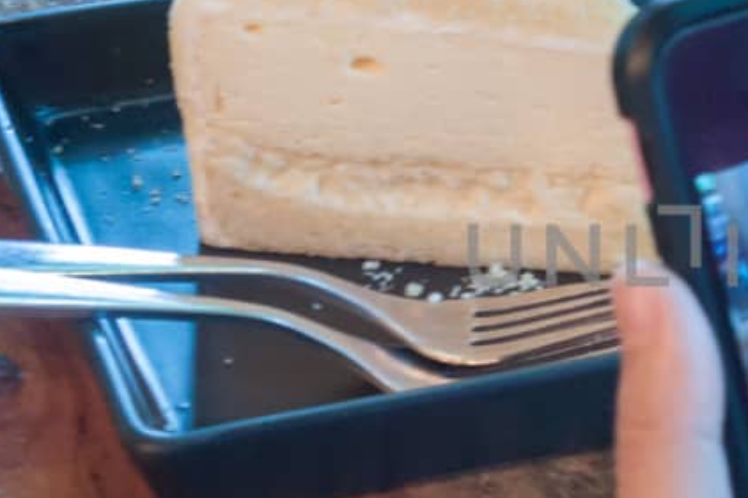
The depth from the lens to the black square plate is 0.868 m.
